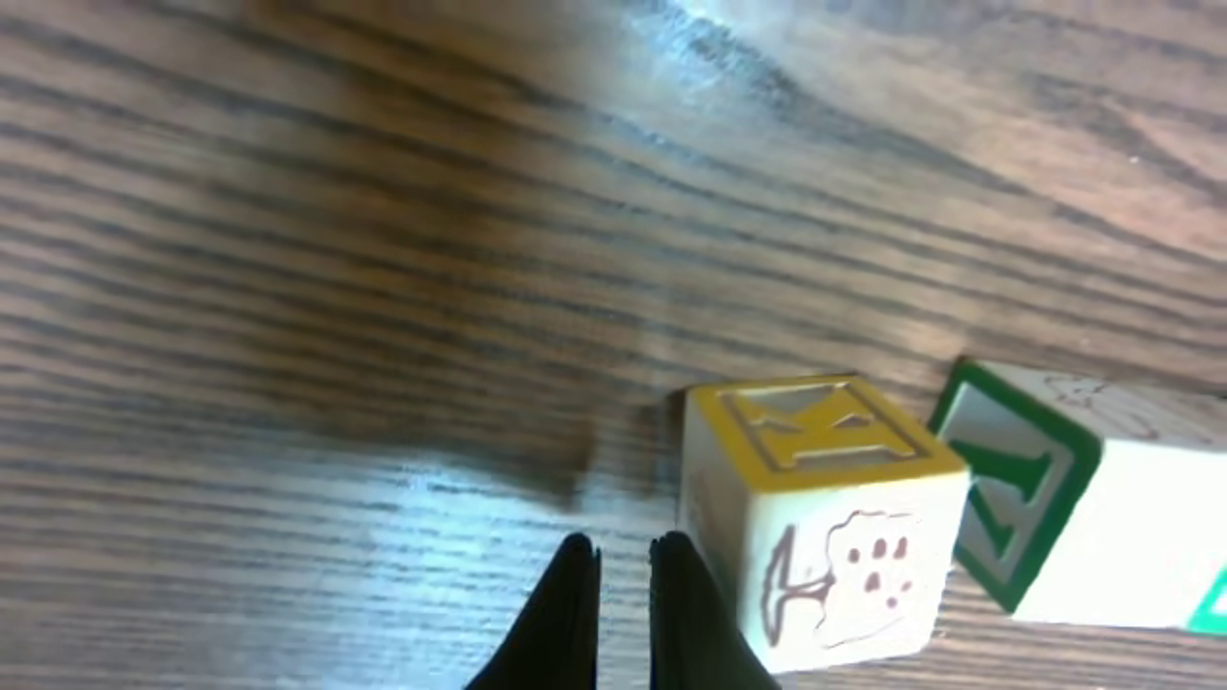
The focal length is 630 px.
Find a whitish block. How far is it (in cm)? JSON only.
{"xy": [825, 518], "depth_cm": 7.7}
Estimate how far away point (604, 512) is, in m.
0.106
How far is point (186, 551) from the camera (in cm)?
9.7
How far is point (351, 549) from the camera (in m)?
0.101
